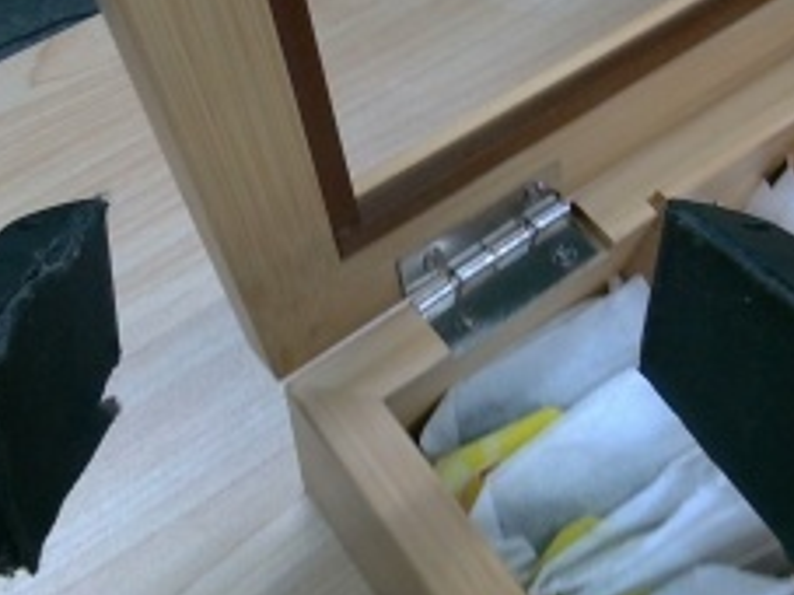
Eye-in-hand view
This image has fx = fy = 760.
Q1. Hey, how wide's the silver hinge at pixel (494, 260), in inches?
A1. Approximately 0.7 in.

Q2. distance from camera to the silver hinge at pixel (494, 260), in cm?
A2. 14.2 cm from the camera.

